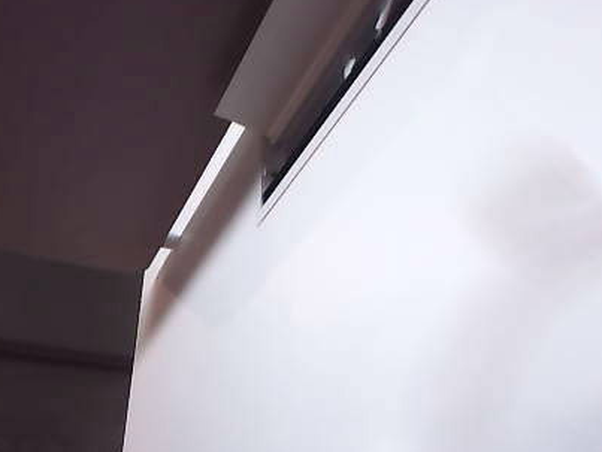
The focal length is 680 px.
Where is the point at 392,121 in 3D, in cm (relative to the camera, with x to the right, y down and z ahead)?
(6.0, -6.8, 44.5)

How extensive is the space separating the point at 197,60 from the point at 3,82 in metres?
0.184

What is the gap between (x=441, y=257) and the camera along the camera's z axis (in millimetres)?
357

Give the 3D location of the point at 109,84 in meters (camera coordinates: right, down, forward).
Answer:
(-0.182, -0.135, 0.662)

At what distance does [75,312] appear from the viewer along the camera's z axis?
3180 mm

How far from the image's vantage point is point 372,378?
0.391 meters

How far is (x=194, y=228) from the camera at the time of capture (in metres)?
0.883

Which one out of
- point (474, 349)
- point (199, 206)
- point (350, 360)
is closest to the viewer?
point (474, 349)

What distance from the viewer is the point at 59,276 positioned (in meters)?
3.223

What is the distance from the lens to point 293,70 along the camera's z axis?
619mm

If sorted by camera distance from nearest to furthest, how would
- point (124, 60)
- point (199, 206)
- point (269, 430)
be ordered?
point (269, 430), point (124, 60), point (199, 206)

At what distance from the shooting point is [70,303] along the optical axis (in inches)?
125.61

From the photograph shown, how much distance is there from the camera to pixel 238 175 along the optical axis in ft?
2.470

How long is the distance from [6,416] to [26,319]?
43.1cm

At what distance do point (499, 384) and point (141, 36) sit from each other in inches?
18.10

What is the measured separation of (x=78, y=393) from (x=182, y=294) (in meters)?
2.424

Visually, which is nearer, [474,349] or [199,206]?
[474,349]

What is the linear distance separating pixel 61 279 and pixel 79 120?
8.845 ft

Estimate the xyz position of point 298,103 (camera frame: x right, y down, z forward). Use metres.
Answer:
(-0.003, -0.112, 0.624)

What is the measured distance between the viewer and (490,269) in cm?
31.7

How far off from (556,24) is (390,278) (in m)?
0.163

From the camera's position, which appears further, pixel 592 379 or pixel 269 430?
pixel 269 430

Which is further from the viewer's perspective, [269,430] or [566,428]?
[269,430]
